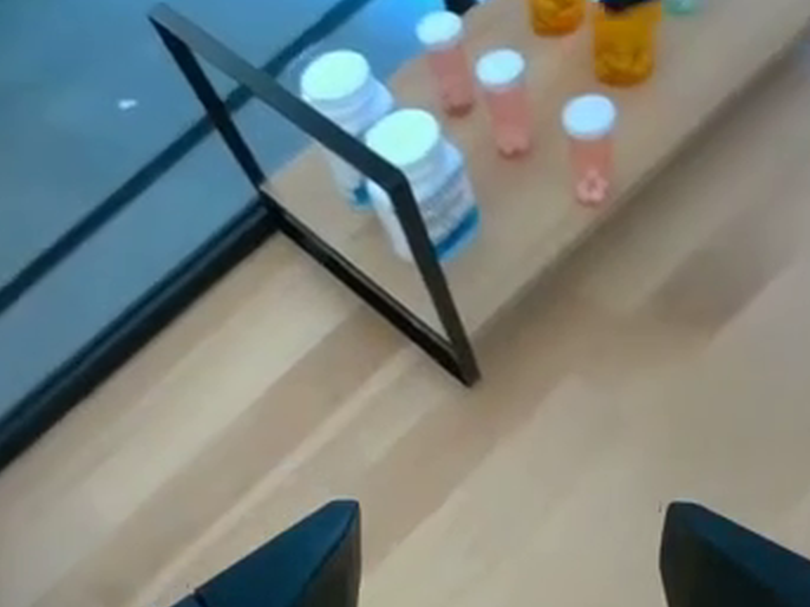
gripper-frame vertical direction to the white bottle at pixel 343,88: up
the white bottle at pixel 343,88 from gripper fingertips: 14.6 in
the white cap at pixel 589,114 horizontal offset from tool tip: right: 2.6 in
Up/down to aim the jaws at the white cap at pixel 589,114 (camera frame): up
